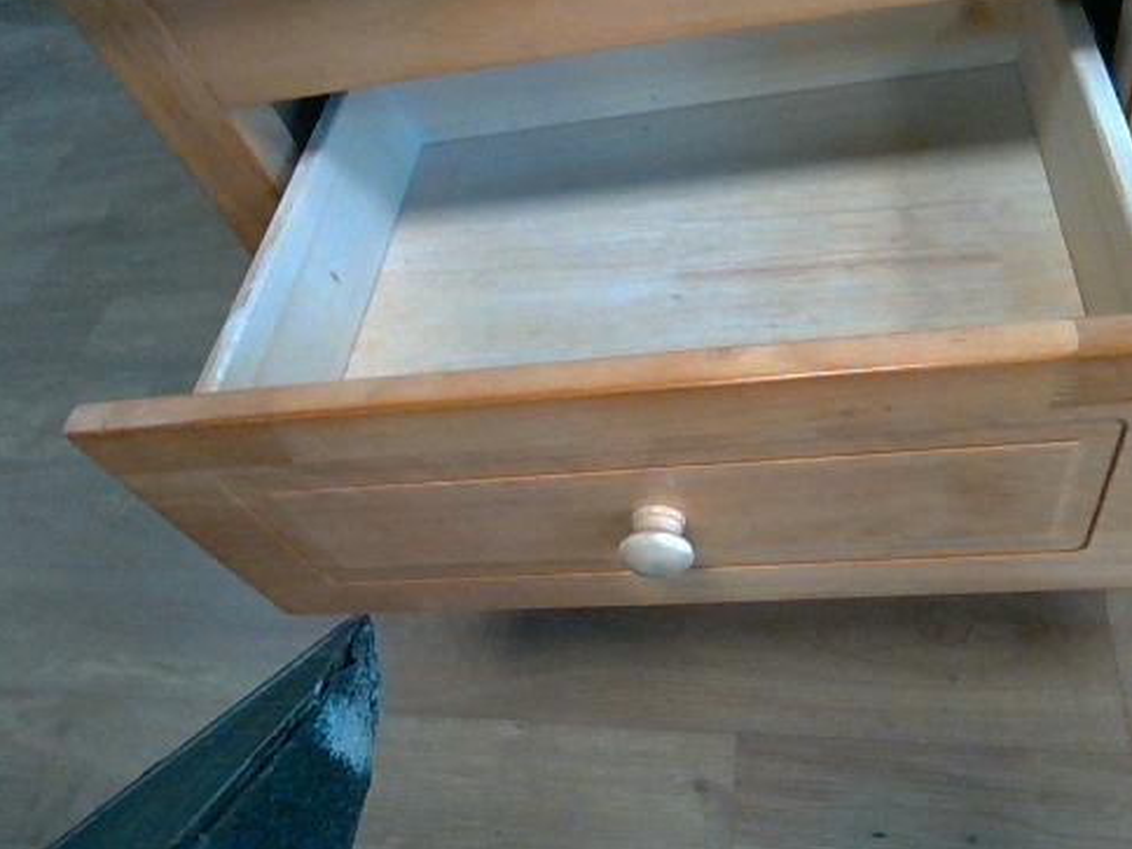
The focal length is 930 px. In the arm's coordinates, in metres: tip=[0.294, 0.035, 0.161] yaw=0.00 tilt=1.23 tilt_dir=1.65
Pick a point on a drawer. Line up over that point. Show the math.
Drawer: at (691, 466)
Spot straight below the gripper: below the picture
Error right in the picture ≈ -0.031 m
Error up in the picture ≈ 0.128 m
Picture right, in the arm's axes = (cos(yaw), sin(yaw)) = (cos(0.00), sin(0.00)) = (1.000, 0.000)
Picture up, in the arm's axes = (-sin(yaw), cos(yaw)) = (0.000, 1.000)
Move = error right × picture right + error up × picture up = -0.031 × (1.000, 0.000) + 0.128 × (0.000, 1.000) = (-0.031, 0.128) m
New position = tip + move = (0.294, 0.035) + (-0.031, 0.128) = (0.263, 0.163) m
Length of the move = √((-0.031)² + 0.128²) = 0.132 m
Already lined up (within 0.02 m)? 0.132 ≥ 0.02, so no
